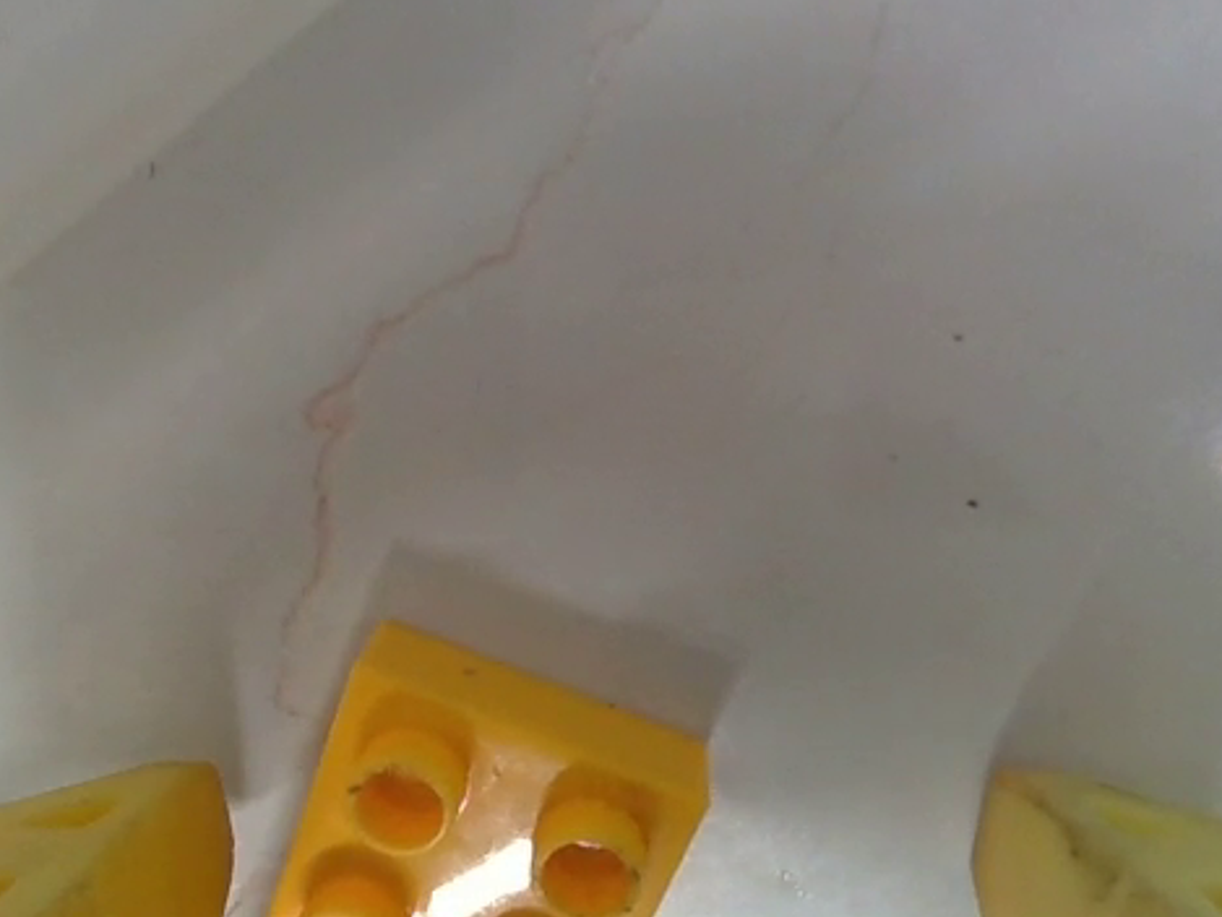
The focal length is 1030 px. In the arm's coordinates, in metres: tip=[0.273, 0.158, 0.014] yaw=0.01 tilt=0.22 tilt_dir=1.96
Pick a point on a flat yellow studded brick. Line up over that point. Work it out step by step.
Flat yellow studded brick: pixel (470, 871)
Spot straight below the gripper: (608, 819)
Gap right in the image ≈ -0.011 m
Gap up in the image ≈ -0.001 m
Image right, in the arm's axes = (cos(yaw), sin(yaw)) = (cos(0.01), sin(0.01)) = (1.000, 0.010)
Image up, in the arm's axes = (-sin(yaw), cos(yaw)) = (-0.010, 1.000)
Move = gap right · image right + gap up · image up = -0.011 · (1.000, 0.010) + (-0.001) · (-0.010, 1.000) = (-0.011, -0.001) m
Target = tip + move = (0.273, 0.158) + (-0.011, -0.001) = (0.262, 0.157) m
Length of the move = √((-0.011)² + (-0.001)²) = 0.011 m
Lined up to begin with (within 0.02 m)? 0.011 < 0.02, so yes
